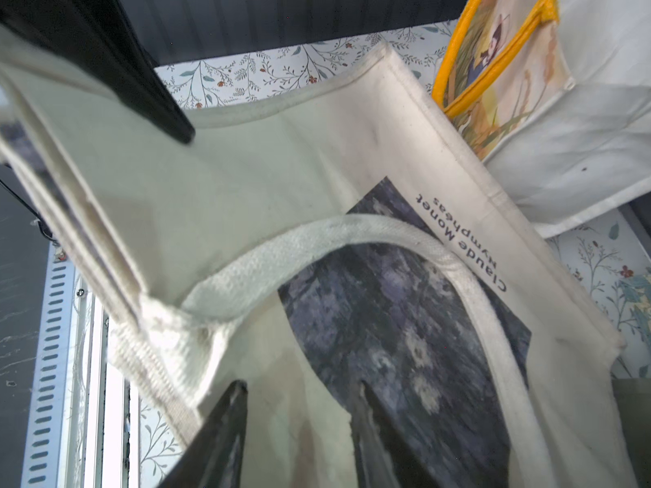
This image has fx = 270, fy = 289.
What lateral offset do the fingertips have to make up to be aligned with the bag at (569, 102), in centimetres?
right: 19.1 centimetres
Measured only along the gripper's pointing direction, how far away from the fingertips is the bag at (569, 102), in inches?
approx. 6.1 inches
